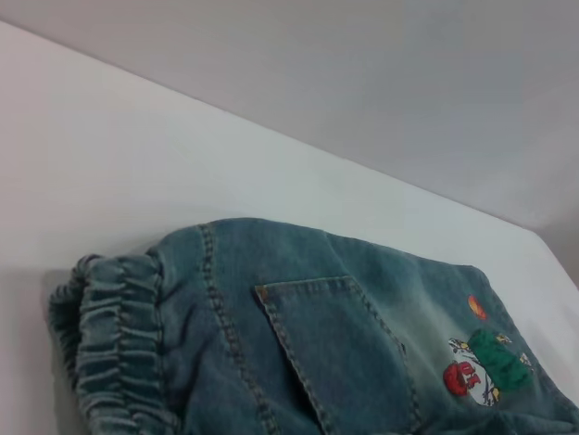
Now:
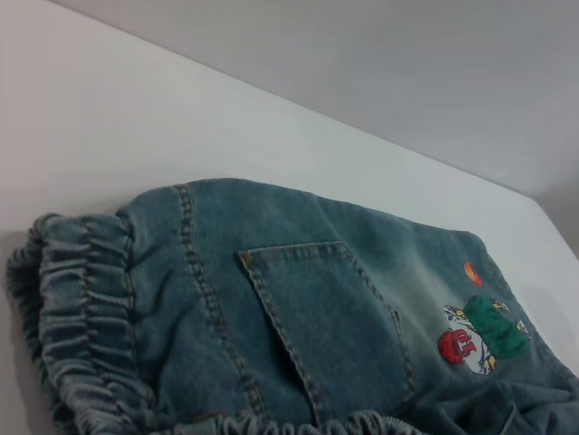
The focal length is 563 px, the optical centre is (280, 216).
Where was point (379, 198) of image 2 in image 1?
[385, 234]
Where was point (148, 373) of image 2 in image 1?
[176, 401]
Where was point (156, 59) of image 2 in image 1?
[177, 105]
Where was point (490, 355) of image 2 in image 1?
[494, 387]
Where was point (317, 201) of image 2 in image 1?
[327, 238]
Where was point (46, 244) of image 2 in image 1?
[88, 284]
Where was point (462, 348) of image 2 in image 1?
[467, 380]
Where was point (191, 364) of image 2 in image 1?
[214, 393]
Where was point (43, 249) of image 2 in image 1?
[84, 289]
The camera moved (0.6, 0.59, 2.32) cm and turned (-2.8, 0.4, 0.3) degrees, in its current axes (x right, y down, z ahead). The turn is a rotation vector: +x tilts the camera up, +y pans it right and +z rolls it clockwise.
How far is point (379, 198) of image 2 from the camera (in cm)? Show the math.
In image 1: (385, 234)
Lens distortion: small
With the camera's turn undone = (385, 234) rotated by (2.8, -0.4, -0.3) degrees = (381, 206)
Disparity in y = 206 − 198 = 8 px, too small to triangulate
Depth ≈ 50.1 cm
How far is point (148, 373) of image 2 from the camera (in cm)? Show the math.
In image 1: (176, 401)
Lens distortion: small
With the camera's turn undone = (176, 401) rotated by (2.8, -0.4, -0.3) degrees = (174, 372)
Disparity in x = 174 − 148 = 26 px
Pixels from centre = 174 − 280 = -106 px
Depth = (focal length × move right − pixels from centre × move ahead) / disparity = (563 × 0.6 − (-106) × 2.32) / 26 = (337.8 − (-245.92)) / 26 = 583.72 / 26 = 22.5 cm
